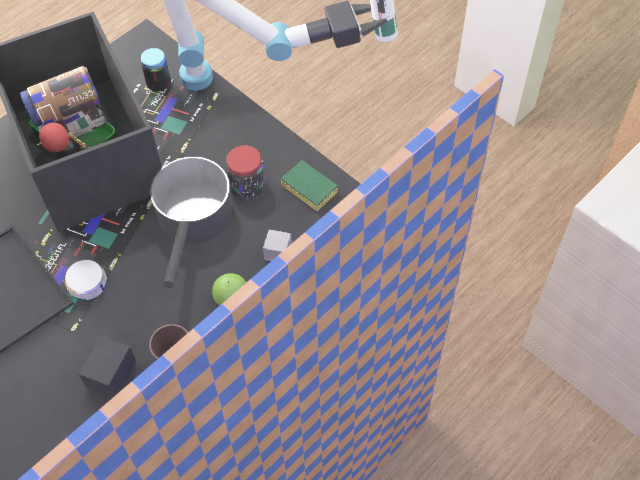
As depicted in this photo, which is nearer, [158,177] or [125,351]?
[125,351]

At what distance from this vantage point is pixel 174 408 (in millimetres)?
1371

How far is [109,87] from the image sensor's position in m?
2.299

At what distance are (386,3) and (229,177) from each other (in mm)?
530

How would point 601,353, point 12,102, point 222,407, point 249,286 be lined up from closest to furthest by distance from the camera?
1. point 249,286
2. point 222,407
3. point 12,102
4. point 601,353

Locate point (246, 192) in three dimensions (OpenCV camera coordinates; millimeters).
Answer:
(-164, -106, 2091)

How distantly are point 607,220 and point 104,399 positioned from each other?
4.077 ft

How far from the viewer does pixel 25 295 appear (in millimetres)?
1992

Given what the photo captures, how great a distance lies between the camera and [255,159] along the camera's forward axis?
205.3 centimetres

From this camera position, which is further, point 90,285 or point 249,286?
point 90,285

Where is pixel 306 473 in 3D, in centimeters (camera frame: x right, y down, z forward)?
(-3.1, 53.8, 216.4)

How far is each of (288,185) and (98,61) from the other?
0.568m

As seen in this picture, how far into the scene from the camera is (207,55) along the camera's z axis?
3.618m

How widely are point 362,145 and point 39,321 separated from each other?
5.519ft

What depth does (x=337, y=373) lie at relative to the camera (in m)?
1.866

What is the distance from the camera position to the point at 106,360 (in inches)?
72.49

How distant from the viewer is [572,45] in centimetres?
361.9
